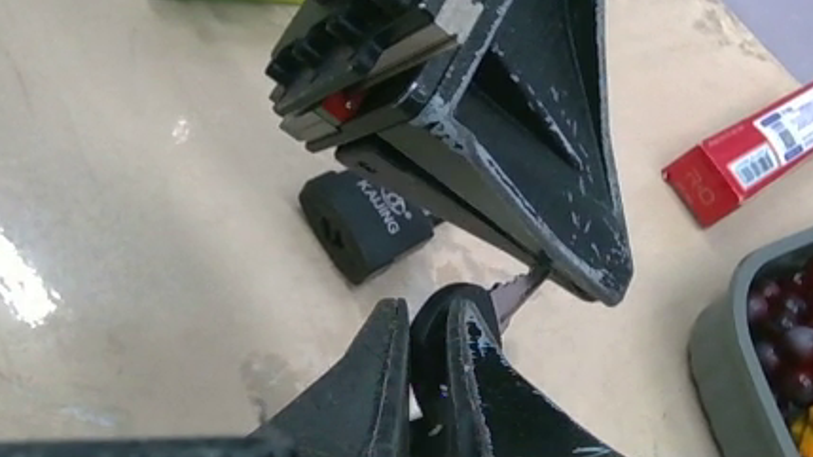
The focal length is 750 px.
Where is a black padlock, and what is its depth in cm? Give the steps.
Location: (364, 224)
Edges: (338, 173), (395, 261)
Apparent span = sqrt((395 - 338)^2 + (261 - 173)^2) = 105 px
True span ≈ 5.2 cm
Depth = focal length * true span / apparent span = 750 * 5.2 / 105 = 37.1 cm
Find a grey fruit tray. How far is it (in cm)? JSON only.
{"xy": [751, 433], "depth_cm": 38.5}
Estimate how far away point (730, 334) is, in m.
0.39
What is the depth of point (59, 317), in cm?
31.6
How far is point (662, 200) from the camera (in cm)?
49.8
